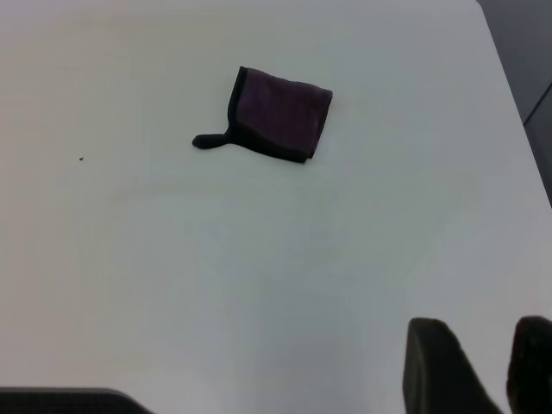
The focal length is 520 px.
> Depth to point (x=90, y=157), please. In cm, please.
58.4 centimeters
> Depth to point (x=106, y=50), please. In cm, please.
66.8 centimeters
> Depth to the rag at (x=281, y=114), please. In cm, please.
60.8 centimeters
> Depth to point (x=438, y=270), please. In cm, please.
54.1 centimeters
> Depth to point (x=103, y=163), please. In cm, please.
58.1 centimeters
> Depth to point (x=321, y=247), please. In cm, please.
54.6 centimeters
